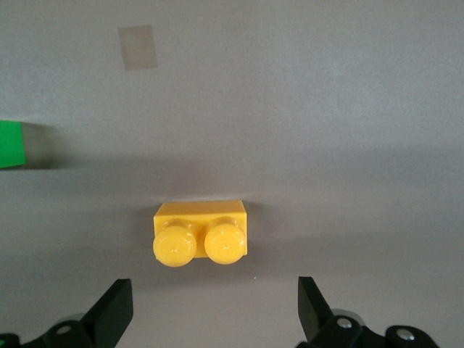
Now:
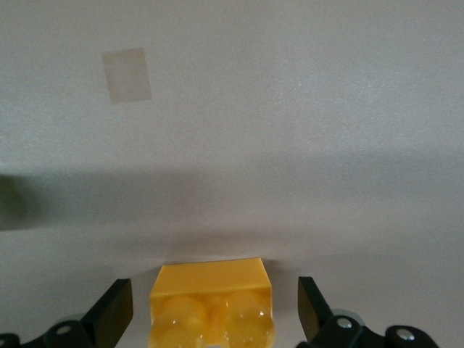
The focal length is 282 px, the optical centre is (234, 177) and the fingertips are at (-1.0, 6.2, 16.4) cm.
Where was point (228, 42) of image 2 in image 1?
[220, 23]
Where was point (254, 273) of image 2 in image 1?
[234, 207]
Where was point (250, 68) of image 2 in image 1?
[238, 45]
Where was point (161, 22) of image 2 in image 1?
[166, 4]
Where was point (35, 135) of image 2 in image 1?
[63, 94]
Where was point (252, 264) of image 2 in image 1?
[234, 203]
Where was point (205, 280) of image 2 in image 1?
[196, 211]
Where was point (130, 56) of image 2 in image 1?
[140, 31]
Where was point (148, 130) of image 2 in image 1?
[154, 93]
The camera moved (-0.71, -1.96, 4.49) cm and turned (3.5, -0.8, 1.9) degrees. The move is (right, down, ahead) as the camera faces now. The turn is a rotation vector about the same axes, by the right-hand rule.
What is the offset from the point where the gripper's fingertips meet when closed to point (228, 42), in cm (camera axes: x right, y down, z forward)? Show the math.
Same point in image 1: (220, 23)
Lens distortion: small
Corrected for the turn = (220, 23) rotated by (-3.5, 0.8, -1.9) degrees = (220, 45)
Parallax in x = 220 - 228 = -8 px, too small to triangulate
Depth ~ 16.5 cm
Right of the camera = (x - centre x) * depth / focal length = (228 - 234) * 16.5 / 282 = -0.4 cm
Down from the camera = (y - centre y) * depth / focal length = (42 - 177) * 16.5 / 282 = -7.9 cm
From the fingertips = (right, down, depth) - fingertips = (-0.4, -7.9, 16.5) - (-1.0, 6.2, 16.4) = (0.6, -14.1, 0.1) cm
Between the fingers? no
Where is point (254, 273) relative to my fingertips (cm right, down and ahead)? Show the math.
Same point in image 1: (234, 207)
Lens distortion: small
Corrected for the turn = (234, 207) rotated by (-3.5, 0.8, -1.9) degrees = (239, 224)
Parallax in y = 224 - 273 = -49 px
Pixels from centre = 224 - 177 = 47 px
Depth = (focal length * move down - pixels from centre * move ahead) / parallax = (282 * (-1.96) - 47 * 4.49) / (-49) = (-552.72 - 211.03) / (-49) = -763.75 / (-49) = 15.6 cm
Right of the camera = (x - centre x) * depth / focal length = (254 - 234) * 15.6 / 282 = 1.1 cm
Down from the camera = (y - centre y) * depth / focal length = (273 - 177) * 15.6 / 282 = 5.3 cm
From the fingertips = (right, down, depth) - fingertips = (1.1, 5.3, 15.6) - (-1.0, 6.2, 16.4) = (2.1, -0.9, -0.8) cm
Between the fingers? maybe
